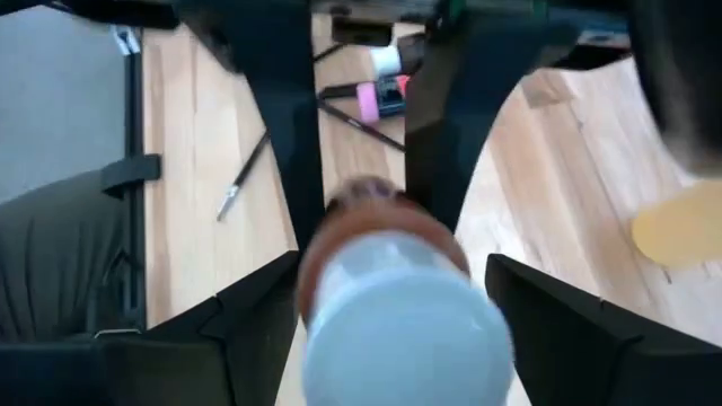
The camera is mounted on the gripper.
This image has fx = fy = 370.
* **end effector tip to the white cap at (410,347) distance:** 6cm
